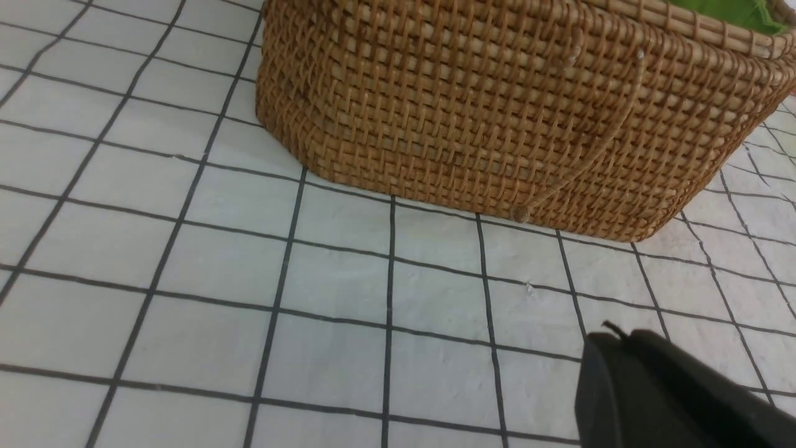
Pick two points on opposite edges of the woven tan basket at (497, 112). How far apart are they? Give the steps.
Physical span ~ 24.7 cm
Opposite edges: (259, 121), (762, 121)
Span in the image = 762 - 259 = 503 px
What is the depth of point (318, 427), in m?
0.20
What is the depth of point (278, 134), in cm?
30.1
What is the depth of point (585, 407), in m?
0.11
